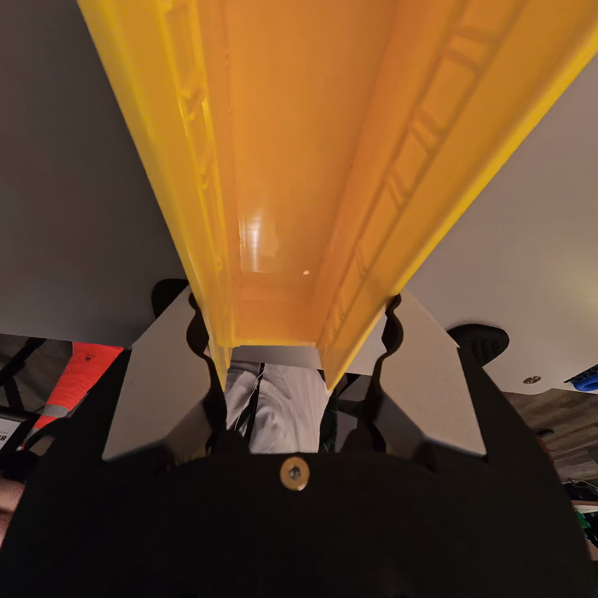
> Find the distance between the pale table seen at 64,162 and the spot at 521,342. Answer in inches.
29.3 inches.
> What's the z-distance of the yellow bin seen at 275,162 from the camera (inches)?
6.9 inches.
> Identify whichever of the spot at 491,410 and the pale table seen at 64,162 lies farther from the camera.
The pale table seen at 64,162.
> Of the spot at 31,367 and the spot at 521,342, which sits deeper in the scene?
The spot at 31,367.
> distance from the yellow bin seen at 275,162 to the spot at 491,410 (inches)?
7.1 inches.
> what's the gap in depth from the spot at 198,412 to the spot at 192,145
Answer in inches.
1.0 inches.
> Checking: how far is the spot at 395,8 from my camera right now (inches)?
5.0 inches.
